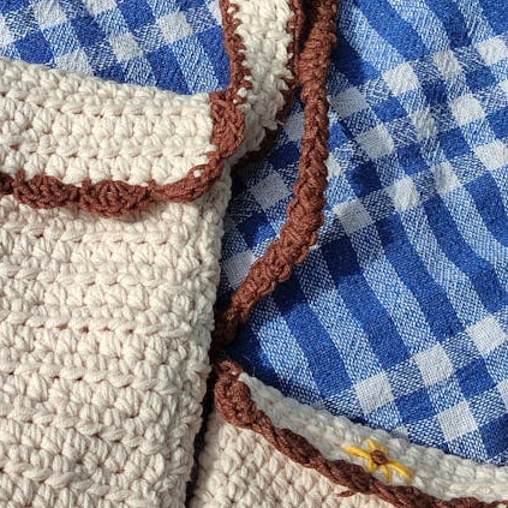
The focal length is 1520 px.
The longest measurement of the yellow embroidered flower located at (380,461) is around 2.7 centimeters.
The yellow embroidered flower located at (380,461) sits 54.6 centimeters from the camera.
